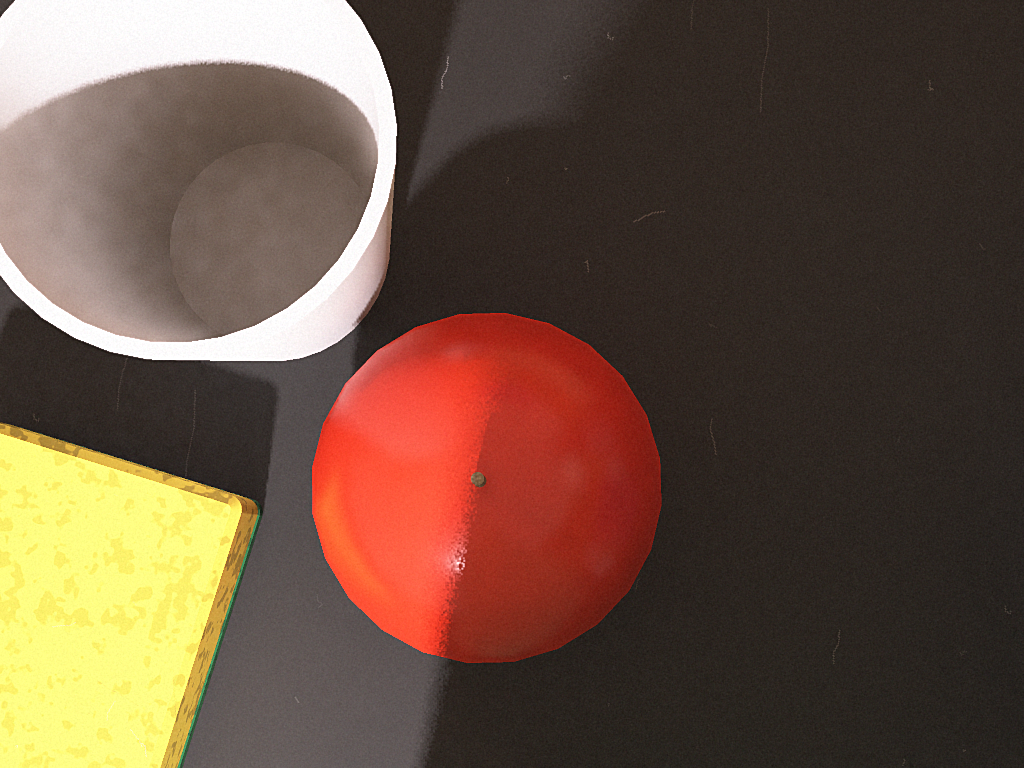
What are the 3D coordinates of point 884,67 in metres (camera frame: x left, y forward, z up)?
(-0.087, 0.438, 0.074)

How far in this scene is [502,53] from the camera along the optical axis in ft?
1.45

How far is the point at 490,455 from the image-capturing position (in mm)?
364

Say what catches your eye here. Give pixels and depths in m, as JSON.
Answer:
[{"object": "cup", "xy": [195, 173], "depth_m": 0.434}]

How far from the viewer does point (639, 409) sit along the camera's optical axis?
1.277 feet

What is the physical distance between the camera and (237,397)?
0.43 m

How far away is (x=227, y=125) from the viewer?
0.42 meters

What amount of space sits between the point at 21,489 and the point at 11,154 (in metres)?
0.09

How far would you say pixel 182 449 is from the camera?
43.4 centimetres

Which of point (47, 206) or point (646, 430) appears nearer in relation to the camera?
point (47, 206)

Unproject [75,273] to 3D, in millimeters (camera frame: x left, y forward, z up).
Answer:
(83, 359, 21)

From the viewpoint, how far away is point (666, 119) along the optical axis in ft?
1.44

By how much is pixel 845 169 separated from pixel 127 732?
0.672ft

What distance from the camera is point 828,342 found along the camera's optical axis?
1.417 feet

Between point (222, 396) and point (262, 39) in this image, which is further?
point (222, 396)

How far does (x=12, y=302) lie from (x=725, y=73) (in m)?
0.17

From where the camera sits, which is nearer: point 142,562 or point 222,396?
point 142,562

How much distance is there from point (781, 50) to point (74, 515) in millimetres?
193
